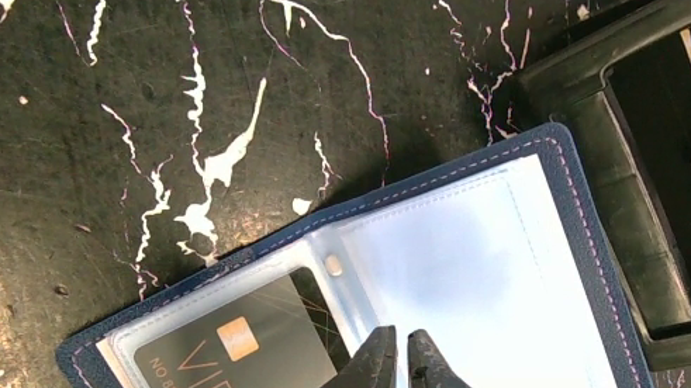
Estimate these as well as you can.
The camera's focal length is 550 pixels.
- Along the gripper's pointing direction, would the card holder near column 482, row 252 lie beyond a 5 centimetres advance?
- no
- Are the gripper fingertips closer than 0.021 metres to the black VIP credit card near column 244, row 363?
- no
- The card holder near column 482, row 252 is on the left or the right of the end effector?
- right
